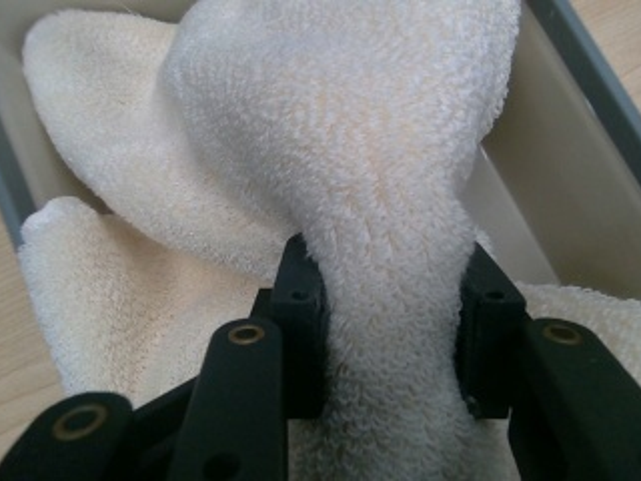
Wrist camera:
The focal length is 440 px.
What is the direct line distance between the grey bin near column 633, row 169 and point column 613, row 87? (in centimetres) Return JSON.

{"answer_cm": 2.8}

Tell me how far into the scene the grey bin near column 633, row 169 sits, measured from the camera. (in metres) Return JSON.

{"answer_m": 0.140}

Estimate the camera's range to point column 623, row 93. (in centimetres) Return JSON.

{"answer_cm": 13.5}

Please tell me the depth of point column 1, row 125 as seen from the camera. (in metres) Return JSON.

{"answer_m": 0.151}

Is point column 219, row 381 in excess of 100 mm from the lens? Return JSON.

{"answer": false}

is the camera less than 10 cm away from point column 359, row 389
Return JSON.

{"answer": true}

